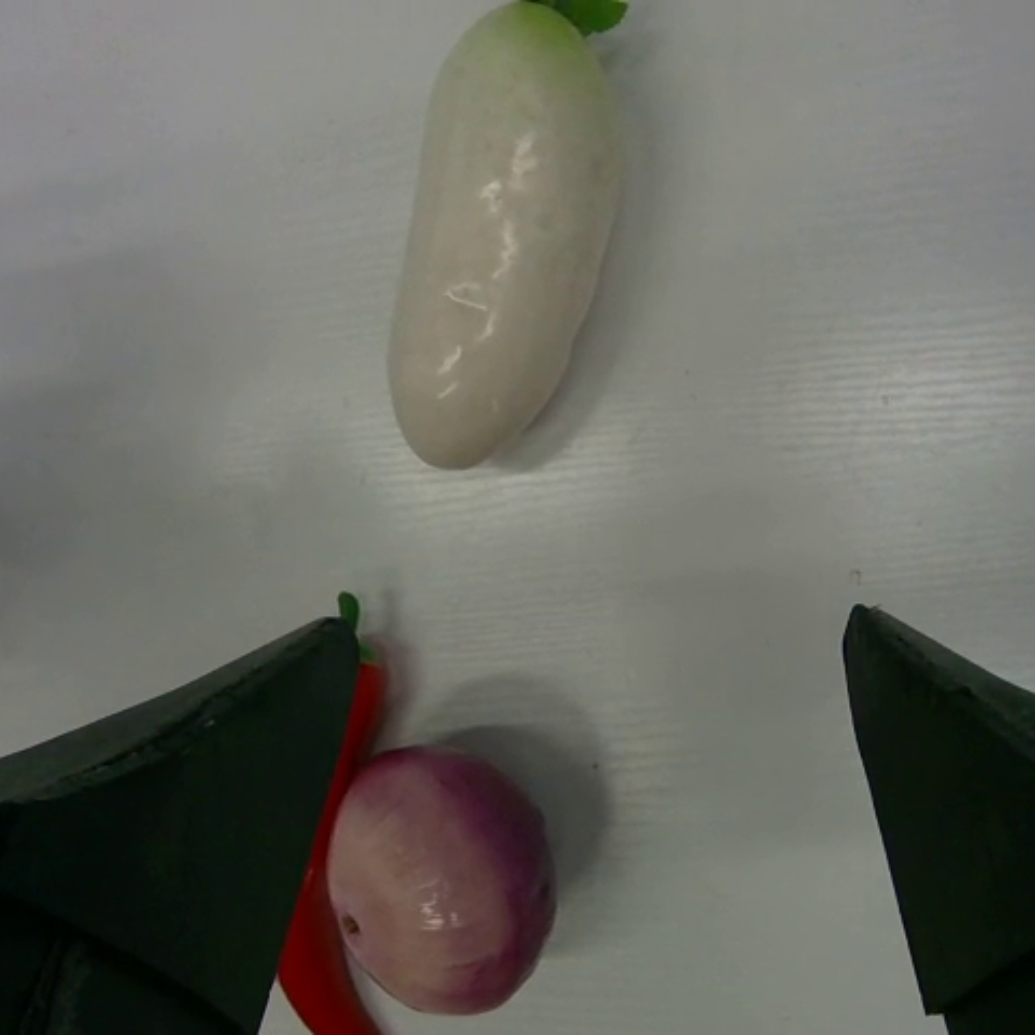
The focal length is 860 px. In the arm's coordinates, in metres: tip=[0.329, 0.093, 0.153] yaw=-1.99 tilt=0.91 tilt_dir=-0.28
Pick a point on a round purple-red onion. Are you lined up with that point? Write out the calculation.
Round purple-red onion: pixel (438, 863)
Going straight down, the gripper lands at: (682, 590)
Error right in the picture: about -0.059 m
Error up in the picture: about -0.069 m
Picture right, in the arm's axes = (cos(yaw), sin(yaw)) = (cos(-1.99), sin(-1.99)) = (-0.407, -0.913)
Picture up, in the arm's axes = (-sin(yaw), cos(yaw)) = (0.913, -0.407)
Move = error right * picture right + error up * picture up = -0.059 * (-0.407, -0.913) + (-0.069) * (0.913, -0.407) = (-0.039, 0.082) m
Target = tip + move = (0.329, 0.093) + (-0.039, 0.082) = (0.290, 0.175) m
Length of the move = sqrt((-0.039)^2 + 0.082^2) = 0.091 m
Lined up (within 0.02 m)? 0.091 >= 0.02, so no
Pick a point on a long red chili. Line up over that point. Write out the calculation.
Long red chili: pixel (313, 975)
Going straight down, the gripper lands at: (682, 590)
Error right in the picture: about -0.126 m
Error up in the picture: about -0.130 m
Picture right, in the arm's axes = (cos(yaw), sin(yaw)) = (cos(-1.99), sin(-1.99)) = (-0.407, -0.913)
Picture up, in the arm's axes = (-sin(yaw), cos(yaw)) = (0.913, -0.407)
Move = error right * picture right + error up * picture up = -0.126 * (-0.407, -0.913) + (-0.130) * (0.913, -0.407) = (-0.067, 0.168) m
Target = tip + move = (0.329, 0.093) + (-0.067, 0.168) = (0.262, 0.261) m
Length of the move = sqrt((-0.067)^2 + 0.168^2) = 0.181 m
Lined up already (within 0.02 m)? 0.181 >= 0.02, so no
